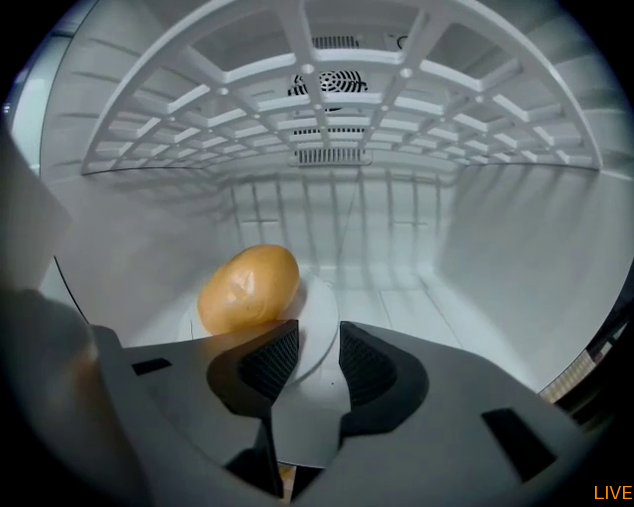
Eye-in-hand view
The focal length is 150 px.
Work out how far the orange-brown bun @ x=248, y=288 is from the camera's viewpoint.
4.0 inches
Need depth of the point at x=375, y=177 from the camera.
6.6 inches
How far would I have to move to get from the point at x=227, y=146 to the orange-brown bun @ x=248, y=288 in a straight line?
5.2 inches
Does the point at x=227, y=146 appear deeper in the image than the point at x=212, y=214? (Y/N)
N
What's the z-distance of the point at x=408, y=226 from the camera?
7.2 inches
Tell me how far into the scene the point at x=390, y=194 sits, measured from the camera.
6.8 inches
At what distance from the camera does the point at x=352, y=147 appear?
5.4 inches
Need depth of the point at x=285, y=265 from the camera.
4.6 inches
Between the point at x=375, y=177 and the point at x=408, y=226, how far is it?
3.1 inches
